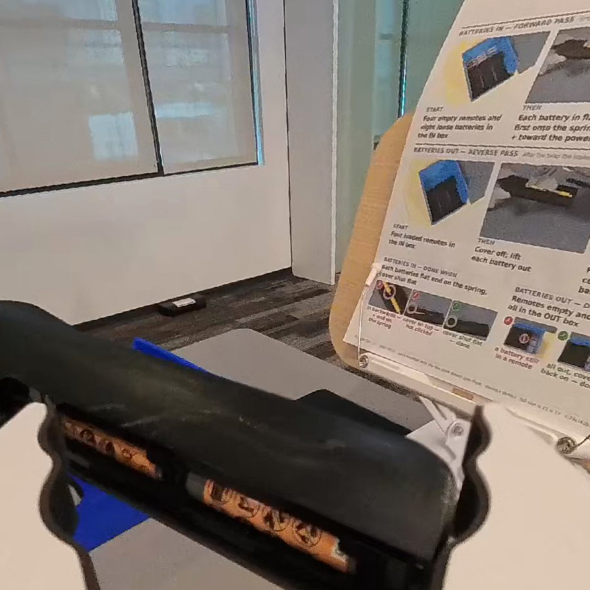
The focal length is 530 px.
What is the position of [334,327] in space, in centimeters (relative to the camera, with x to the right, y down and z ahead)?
(3.9, 4.1, 55.6)

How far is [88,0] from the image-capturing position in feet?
9.681

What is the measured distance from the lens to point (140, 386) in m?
0.121

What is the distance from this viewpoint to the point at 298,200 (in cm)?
382.8

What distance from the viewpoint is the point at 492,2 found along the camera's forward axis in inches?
20.27

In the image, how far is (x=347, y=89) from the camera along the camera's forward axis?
367.7 centimetres

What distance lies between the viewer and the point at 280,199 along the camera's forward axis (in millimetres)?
3845

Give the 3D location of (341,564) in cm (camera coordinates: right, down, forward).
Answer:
(0.9, 5.2, 9.2)

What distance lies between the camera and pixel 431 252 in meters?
0.489

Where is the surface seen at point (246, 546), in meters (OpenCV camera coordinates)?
(-0.011, 0.055, 0.105)

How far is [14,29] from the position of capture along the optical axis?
2.742m

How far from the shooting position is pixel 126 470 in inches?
4.79
